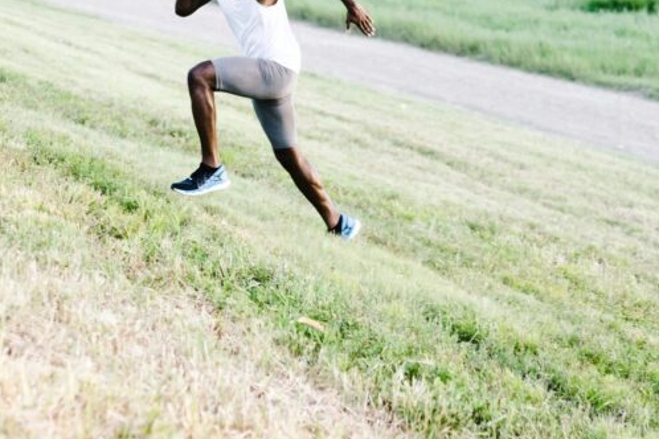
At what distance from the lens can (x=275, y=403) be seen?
5.82 meters

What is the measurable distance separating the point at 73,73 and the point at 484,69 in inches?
349

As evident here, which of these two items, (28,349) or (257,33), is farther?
(257,33)

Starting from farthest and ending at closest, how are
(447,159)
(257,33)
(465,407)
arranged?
1. (447,159)
2. (257,33)
3. (465,407)

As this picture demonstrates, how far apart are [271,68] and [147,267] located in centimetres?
142

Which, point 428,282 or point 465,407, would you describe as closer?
point 465,407

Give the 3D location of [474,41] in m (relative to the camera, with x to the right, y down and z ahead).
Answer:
(2.34, -2.89, 22.80)

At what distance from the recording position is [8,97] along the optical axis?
11.3 meters

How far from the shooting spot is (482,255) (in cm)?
992

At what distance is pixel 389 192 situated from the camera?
449 inches

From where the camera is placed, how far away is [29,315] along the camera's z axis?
582 centimetres

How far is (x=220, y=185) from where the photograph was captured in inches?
339

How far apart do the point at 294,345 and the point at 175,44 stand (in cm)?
1368

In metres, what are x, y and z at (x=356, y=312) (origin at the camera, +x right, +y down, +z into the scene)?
(0.14, 0.49, 7.41)

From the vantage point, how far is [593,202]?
504 inches

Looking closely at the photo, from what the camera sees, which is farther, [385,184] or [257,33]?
[385,184]

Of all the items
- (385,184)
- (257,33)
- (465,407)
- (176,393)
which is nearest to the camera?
(176,393)

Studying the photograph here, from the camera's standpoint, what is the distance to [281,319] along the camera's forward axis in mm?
6950

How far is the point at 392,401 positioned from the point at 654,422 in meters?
1.63

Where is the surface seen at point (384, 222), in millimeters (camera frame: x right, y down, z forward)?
(398, 22, 10299)

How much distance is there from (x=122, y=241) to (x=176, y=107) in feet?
19.3

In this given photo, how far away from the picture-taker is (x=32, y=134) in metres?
9.55

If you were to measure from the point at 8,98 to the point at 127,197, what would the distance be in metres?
3.41
